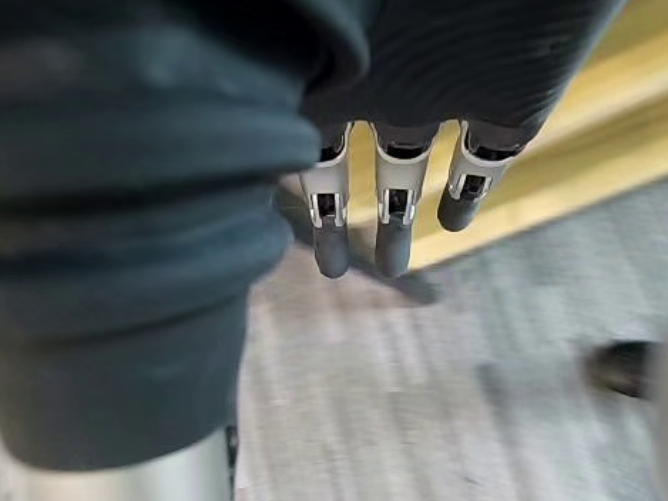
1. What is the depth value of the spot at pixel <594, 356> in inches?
19.0
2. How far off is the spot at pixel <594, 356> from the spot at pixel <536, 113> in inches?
19.7
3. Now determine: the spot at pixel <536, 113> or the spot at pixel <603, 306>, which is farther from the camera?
spot at pixel <603, 306>
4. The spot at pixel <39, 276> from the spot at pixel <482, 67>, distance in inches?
2.8
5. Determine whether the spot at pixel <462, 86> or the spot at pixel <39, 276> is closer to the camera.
spot at pixel <39, 276>
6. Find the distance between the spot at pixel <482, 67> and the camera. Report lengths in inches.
2.9
